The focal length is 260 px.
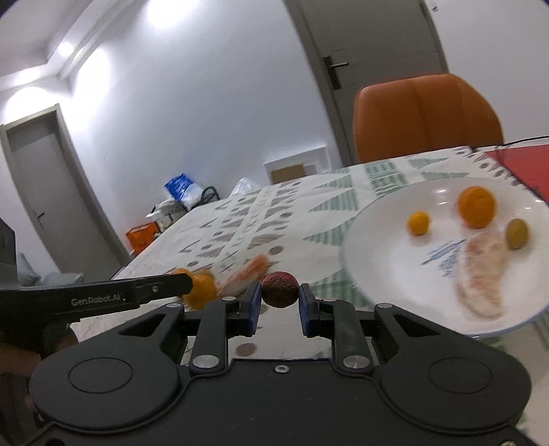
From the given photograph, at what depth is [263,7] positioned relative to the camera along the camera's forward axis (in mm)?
1215

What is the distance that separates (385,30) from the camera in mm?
1140

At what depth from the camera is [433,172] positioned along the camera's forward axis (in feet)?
1.122

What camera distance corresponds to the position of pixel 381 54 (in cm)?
123.5

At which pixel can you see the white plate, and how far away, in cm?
[360,274], 18.2 cm

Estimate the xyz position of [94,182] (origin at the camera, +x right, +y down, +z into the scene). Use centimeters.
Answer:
(-203.3, -48.3, 220.2)

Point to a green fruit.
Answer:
[517, 233]

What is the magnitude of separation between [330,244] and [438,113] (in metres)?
0.625

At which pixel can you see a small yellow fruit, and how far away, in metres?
(418, 223), 0.225 metres

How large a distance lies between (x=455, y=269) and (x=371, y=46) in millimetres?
1604

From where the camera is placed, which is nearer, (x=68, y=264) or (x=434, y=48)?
(x=434, y=48)

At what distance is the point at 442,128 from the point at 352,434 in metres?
0.806

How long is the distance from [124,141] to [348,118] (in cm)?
195.6

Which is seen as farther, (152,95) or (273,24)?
(152,95)

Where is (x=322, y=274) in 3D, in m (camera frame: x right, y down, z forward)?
(0.039, 0.047, 0.244)

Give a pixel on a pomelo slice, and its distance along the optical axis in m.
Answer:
[484,274], 0.141 m

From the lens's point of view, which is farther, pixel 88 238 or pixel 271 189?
pixel 88 238

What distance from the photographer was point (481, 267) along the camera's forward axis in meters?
0.146

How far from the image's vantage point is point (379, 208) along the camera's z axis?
0.251 meters

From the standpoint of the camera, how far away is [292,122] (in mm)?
1614

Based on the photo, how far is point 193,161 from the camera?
1.926 meters

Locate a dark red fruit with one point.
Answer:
(280, 289)
